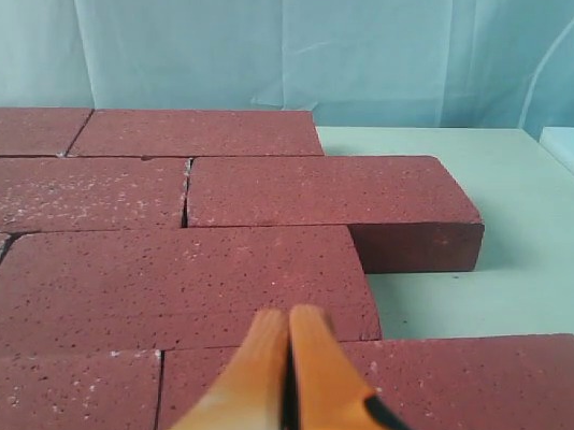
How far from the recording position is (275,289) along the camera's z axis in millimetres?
341

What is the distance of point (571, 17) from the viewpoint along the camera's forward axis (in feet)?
2.183

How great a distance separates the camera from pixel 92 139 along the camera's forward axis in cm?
51.3

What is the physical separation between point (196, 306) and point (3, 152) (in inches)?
10.94

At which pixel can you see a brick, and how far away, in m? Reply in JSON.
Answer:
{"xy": [328, 191], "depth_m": 0.449}

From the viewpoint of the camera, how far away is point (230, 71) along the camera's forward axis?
687 millimetres

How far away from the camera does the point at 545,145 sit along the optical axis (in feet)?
2.210

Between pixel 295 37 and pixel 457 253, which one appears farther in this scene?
pixel 295 37

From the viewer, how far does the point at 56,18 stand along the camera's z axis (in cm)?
64.7

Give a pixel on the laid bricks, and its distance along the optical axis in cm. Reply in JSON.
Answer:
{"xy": [168, 277], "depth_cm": 34.6}

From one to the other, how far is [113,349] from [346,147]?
0.420 m

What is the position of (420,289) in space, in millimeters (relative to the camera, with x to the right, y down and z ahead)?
(107, 60, 425)

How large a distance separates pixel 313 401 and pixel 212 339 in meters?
0.232

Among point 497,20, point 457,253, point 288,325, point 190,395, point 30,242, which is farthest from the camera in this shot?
point 497,20

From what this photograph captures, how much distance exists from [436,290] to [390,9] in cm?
38.8

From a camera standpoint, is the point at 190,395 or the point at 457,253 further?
the point at 457,253

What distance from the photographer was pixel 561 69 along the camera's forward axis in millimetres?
700

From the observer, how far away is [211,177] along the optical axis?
46.0 cm

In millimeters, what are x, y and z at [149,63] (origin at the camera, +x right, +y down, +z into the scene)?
(-175, -193, 680)
